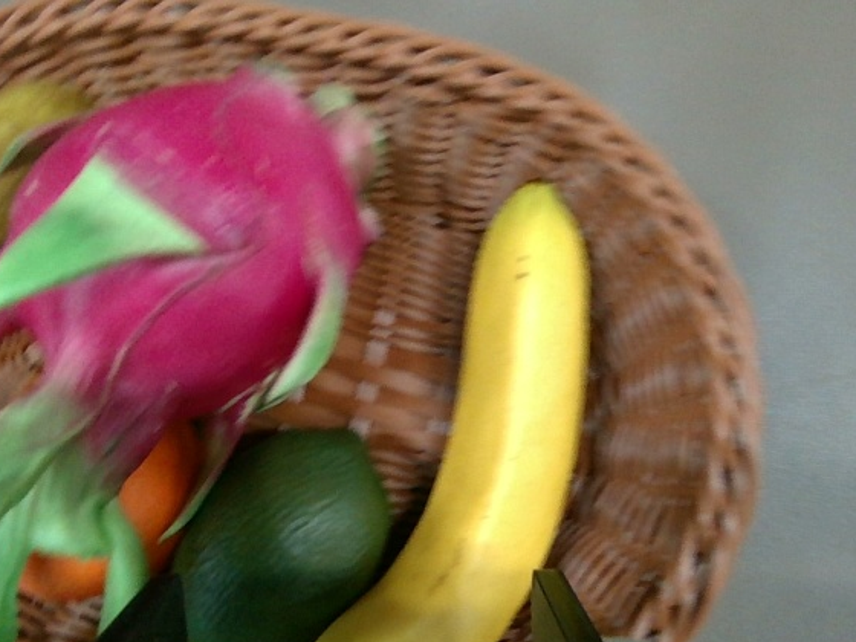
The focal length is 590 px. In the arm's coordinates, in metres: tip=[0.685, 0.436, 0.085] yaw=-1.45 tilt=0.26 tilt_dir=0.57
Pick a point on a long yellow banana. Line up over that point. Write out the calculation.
Long yellow banana: at (427, 625)
Where the gripper would land: (369, 570)
Error right in the image ≈ 0.017 m
Error up in the image ≈ -0.015 m
Image right, in the arm's axes = (cos(yaw), sin(yaw)) = (cos(-1.45), sin(-1.45)) = (0.121, -0.993)
Image up, in the arm's axes = (-sin(yaw), cos(yaw)) = (0.993, 0.121)
Move = error right · image right + error up · image up = 0.017 · (0.121, -0.993) + (-0.015) · (0.993, 0.121) = (-0.013, -0.019) m
New position = tip + move = (0.685, 0.436) + (-0.013, -0.019) = (0.672, 0.417) m
Length of the move = √((-0.013)² + (-0.019)²) = 0.023 m
Lined up before the move (within 0.02 m)? 0.023 ≥ 0.02, so no
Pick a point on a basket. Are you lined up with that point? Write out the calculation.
Basket: at (477, 123)
Where the gripper would land: (369, 570)
Error right in the image ≈ 0.037 m
Error up in the image ≈ 0.151 m
Image right, in the arm's axes = (cos(yaw), sin(yaw)) = (cos(-1.45), sin(-1.45)) = (0.121, -0.993)
Image up, in the arm's axes = (-sin(yaw), cos(yaw)) = (0.993, 0.121)
Move = error right · image right + error up · image up = 0.037 · (0.121, -0.993) + 0.151 · (0.993, 0.121) = (0.154, -0.018) m
New position = tip + move = (0.685, 0.436) + (0.154, -0.018) = (0.839, 0.418) m
Length of the move = √(0.154² + (-0.018)²) = 0.155 m
Lined up (within 0.02 m)? 0.155 ≥ 0.02, so no
